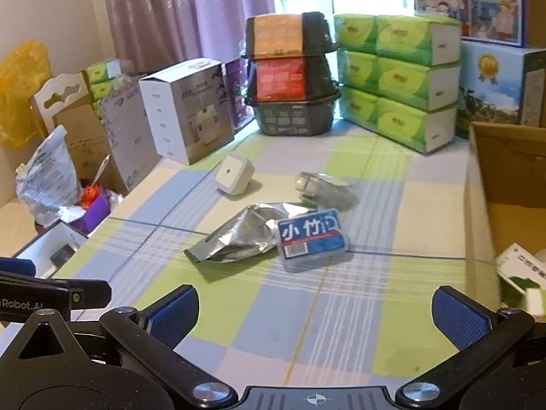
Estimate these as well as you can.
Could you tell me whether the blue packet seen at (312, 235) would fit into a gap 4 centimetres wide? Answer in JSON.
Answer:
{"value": false}
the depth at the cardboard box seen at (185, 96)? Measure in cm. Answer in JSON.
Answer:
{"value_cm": 64}
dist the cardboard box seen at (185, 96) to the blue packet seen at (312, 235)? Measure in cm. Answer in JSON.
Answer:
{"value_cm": 40}
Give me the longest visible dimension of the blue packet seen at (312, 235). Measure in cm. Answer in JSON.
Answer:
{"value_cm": 8}
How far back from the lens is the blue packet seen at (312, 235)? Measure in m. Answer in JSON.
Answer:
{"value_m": 0.44}
